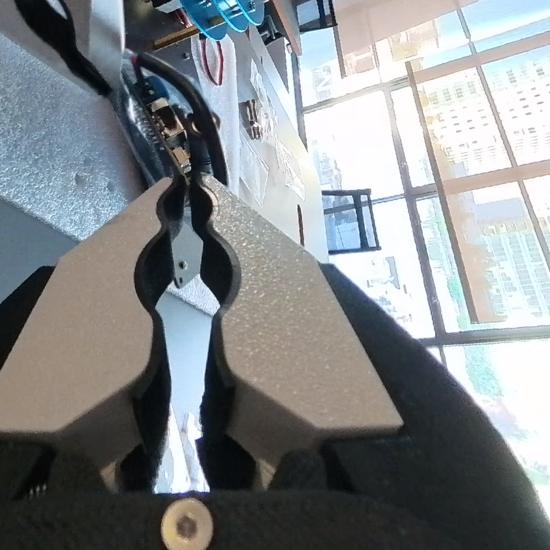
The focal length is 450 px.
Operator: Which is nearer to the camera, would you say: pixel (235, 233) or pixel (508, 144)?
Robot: pixel (235, 233)
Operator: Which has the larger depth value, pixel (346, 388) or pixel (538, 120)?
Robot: pixel (538, 120)
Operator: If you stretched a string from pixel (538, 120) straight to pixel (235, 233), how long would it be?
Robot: 14.6 ft
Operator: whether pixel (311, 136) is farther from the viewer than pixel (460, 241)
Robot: yes
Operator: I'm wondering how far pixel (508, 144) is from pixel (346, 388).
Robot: 14.3 ft
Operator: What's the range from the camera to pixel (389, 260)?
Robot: 12.7 ft
